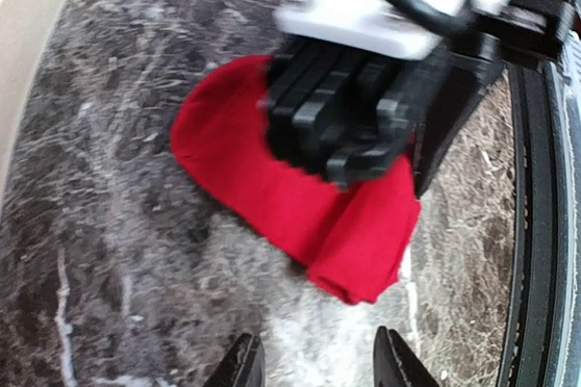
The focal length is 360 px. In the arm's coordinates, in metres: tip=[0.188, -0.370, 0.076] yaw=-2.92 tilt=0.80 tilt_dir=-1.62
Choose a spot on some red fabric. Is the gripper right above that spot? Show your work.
Red fabric: pixel (351, 237)
Spot straight below the gripper: (279, 322)
Error right in the picture ≈ 0.026 m
Error up in the picture ≈ 0.036 m
Picture right, in the arm's axes = (cos(yaw), sin(yaw)) = (cos(-2.92), sin(-2.92)) = (-0.976, -0.220)
Picture up, in the arm's axes = (-sin(yaw), cos(yaw)) = (0.220, -0.976)
Move = error right · picture right + error up · picture up = 0.026 · (-0.976, -0.220) + 0.036 · (0.220, -0.976) = (-0.017, -0.041) m
Goal = tip + move = (0.188, -0.370) + (-0.017, -0.041) = (0.171, -0.411) m
Distance to move = √((-0.017)² + (-0.041)²) = 0.044 m
Lined up (within 0.02 m)? 0.044 ≥ 0.02, so no
